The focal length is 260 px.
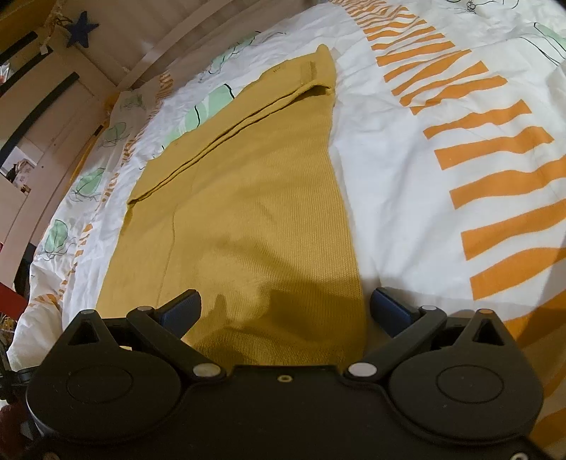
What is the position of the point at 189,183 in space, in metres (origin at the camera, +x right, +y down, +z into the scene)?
(-0.125, -0.061, 0.323)

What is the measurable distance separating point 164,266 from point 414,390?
0.826 feet

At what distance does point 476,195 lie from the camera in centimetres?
11.7

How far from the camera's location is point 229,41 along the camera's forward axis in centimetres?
83.1

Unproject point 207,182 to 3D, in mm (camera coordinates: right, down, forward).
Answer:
(-85, -52, 276)

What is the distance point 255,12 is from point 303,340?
45.55 inches

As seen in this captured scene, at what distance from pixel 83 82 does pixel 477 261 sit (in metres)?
1.711

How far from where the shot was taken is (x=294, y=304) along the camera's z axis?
0.471 ft

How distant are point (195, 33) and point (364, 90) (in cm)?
119.0

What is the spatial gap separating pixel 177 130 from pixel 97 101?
109.1cm

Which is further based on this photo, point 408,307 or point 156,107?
point 156,107

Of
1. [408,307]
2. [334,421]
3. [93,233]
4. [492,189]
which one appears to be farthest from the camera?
[93,233]

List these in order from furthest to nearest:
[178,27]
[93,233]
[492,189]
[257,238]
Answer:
[178,27] → [93,233] → [257,238] → [492,189]

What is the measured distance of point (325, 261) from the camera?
0.488ft

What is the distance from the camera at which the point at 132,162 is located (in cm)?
63.1

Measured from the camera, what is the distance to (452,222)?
119mm

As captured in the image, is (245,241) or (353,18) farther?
(353,18)

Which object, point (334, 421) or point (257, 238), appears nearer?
point (334, 421)

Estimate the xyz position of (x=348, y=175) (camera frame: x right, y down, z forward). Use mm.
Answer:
(44, -38, 179)

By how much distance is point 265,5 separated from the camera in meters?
0.771

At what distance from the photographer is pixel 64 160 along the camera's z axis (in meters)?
0.889

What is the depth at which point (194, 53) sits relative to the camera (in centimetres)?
92.7

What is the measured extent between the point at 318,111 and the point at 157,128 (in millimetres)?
649
